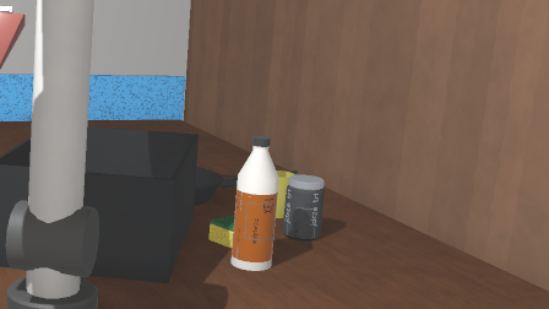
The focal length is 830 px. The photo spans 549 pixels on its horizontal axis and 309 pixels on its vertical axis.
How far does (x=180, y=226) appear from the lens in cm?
143.8

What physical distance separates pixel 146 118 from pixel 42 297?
169.8 cm

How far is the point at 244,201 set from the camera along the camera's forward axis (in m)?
1.382

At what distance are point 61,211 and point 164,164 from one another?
1.916ft

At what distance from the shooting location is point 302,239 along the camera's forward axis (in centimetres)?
158.9

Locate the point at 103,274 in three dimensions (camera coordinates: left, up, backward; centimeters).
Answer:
(27.4, -19.2, -130.0)

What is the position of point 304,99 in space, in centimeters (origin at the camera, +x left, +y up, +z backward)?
(-7.5, 14.0, -215.8)

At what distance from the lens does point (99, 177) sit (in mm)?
1268

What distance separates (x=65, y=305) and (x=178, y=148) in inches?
24.22

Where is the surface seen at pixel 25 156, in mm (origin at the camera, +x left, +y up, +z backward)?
(449, -3, -1452)

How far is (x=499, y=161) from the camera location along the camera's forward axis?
5.154 ft

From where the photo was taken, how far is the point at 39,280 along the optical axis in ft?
3.616

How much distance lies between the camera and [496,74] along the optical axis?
1573mm

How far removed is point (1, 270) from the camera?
4.216 ft

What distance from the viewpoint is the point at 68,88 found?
1.069 m
